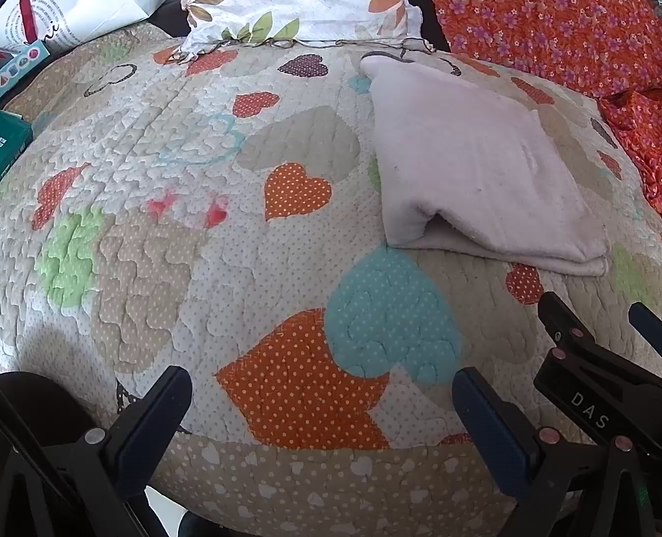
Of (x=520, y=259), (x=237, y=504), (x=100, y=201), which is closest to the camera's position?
(x=237, y=504)

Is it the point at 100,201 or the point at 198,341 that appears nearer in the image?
the point at 198,341

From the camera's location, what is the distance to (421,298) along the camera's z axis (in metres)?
0.19

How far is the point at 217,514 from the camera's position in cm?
14.8

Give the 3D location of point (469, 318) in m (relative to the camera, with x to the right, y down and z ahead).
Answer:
(0.089, 0.032, 0.183)

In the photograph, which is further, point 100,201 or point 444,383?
point 100,201

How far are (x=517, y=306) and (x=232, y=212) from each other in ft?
0.72

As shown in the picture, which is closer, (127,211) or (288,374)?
(288,374)

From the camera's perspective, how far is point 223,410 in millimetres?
158

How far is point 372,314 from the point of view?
7.25 inches

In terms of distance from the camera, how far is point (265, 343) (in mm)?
175

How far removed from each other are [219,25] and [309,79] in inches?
8.89

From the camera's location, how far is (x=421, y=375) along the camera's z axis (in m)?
0.17

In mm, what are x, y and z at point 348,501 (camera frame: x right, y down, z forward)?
(11, 135, 143)

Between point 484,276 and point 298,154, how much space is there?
18.6 centimetres

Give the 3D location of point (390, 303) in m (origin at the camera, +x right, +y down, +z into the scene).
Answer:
(0.037, 0.021, 0.188)

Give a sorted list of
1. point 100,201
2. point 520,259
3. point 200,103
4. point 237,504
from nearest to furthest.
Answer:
point 237,504 → point 520,259 → point 100,201 → point 200,103

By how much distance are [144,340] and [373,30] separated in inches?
21.24

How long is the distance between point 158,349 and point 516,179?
29.4 cm

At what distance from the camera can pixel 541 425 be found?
0.15m

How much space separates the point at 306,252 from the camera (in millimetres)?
207

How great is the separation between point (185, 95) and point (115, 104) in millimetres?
122

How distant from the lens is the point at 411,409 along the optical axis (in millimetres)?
158
